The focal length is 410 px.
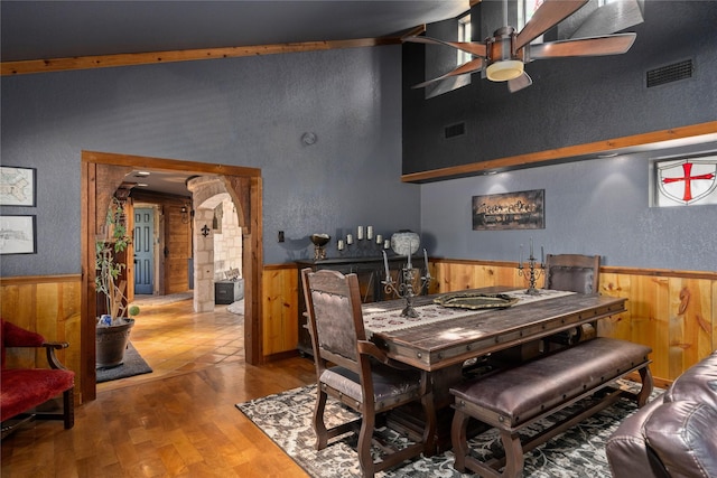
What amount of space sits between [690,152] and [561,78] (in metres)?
1.24

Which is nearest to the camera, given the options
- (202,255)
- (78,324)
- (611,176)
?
(78,324)

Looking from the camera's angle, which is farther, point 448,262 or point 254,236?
point 448,262

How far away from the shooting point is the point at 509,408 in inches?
76.0

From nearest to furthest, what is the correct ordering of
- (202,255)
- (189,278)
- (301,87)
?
(301,87), (202,255), (189,278)

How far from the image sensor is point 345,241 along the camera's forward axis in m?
4.85

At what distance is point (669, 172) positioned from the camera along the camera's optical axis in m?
3.44

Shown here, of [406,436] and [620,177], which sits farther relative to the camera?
[620,177]

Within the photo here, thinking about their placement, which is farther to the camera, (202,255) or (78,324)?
(202,255)

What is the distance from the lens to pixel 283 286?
4.38 metres

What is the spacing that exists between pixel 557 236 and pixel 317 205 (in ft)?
8.53

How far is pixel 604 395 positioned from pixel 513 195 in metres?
2.30

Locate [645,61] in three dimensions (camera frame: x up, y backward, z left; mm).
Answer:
(1438, -3275, -2320)

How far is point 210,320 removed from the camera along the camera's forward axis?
6.20 meters

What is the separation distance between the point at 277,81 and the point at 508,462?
3.98 m

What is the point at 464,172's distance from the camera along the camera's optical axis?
4777mm

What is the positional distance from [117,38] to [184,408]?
9.17 ft

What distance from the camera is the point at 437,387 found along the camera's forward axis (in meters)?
2.44

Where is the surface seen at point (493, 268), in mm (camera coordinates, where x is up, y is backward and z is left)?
(-345, -4805, -1599)

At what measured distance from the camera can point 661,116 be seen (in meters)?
3.18

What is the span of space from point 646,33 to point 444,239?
2.97m

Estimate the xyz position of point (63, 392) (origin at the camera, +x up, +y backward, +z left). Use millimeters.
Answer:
(-1030, -2723, 1981)

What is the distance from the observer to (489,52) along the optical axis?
260 centimetres
